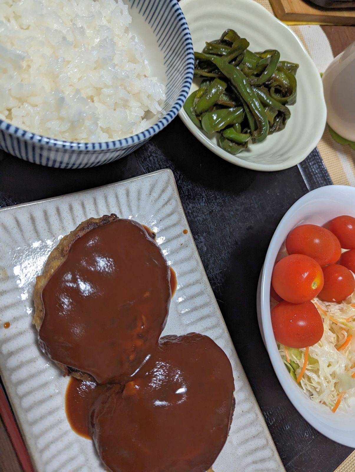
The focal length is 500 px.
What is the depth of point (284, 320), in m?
0.303
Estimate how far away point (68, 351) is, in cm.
25.1
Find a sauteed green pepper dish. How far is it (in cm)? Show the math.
Location: (241, 92)
Edge pixels: (231, 29), (246, 148)
Apparent span = sqrt((246 - 231)^2 + (148 - 29)^2) = 120 px
Physical span: about 7.7 cm
Depth = focal length * physical span / apparent span = 500 * 7.7 / 120 = 32.1 cm
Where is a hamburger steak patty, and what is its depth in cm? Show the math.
Location: (102, 300)
Edge pixels: (84, 379), (121, 219)
Apparent span = sqrt((121 - 84)^2 + (379 - 219)^2) = 164 px
Physical span: about 8.6 cm
Depth = focal length * physical span / apparent span = 500 * 8.6 / 164 = 26.2 cm
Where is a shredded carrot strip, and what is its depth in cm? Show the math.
Location: (304, 365)
Edge pixels: (299, 383), (308, 347)
Apparent span = sqrt((308 - 299)^2 + (383 - 347)^2) = 37 px
Physical span: about 2.4 cm
Depth = focal length * physical span / apparent span = 500 * 2.4 / 37 = 32.4 cm
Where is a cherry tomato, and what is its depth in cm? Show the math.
Location: (313, 243)
Edge pixels: (287, 235), (340, 252)
Apparent span = sqrt((340 - 287)^2 + (252 - 235)^2) = 56 px
Physical span: about 3.6 cm
Depth = focal length * physical span / apparent span = 500 * 3.6 / 56 = 32.1 cm
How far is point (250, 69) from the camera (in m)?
0.324
